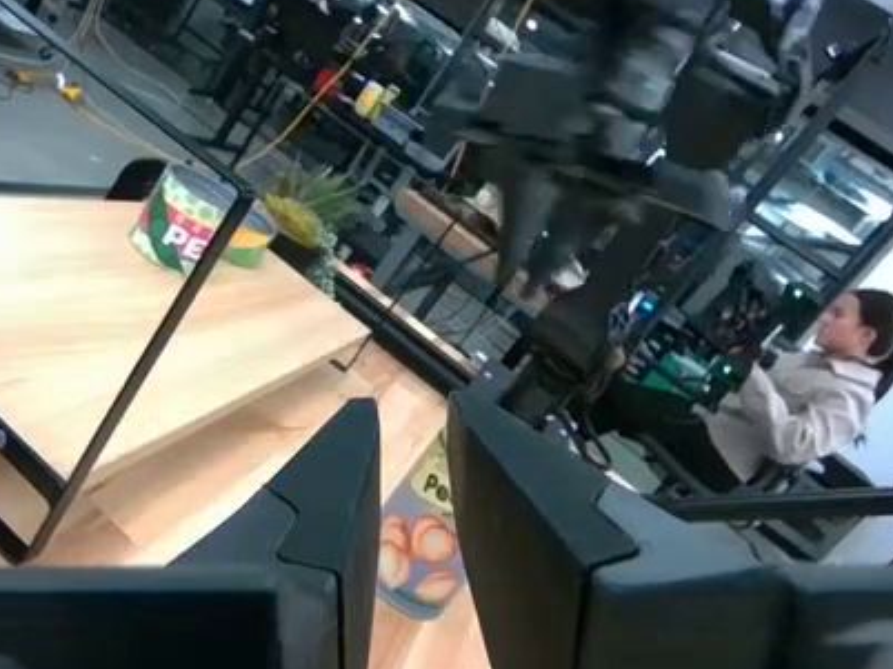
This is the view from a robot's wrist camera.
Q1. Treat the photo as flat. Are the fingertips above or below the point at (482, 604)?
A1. Above.

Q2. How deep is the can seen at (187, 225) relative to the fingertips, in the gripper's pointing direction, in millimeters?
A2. 384 mm.

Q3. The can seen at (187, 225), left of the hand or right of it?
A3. Left.

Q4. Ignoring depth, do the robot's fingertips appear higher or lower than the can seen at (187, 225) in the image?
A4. Lower.

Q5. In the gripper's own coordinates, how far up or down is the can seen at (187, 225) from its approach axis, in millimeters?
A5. 65 mm down.

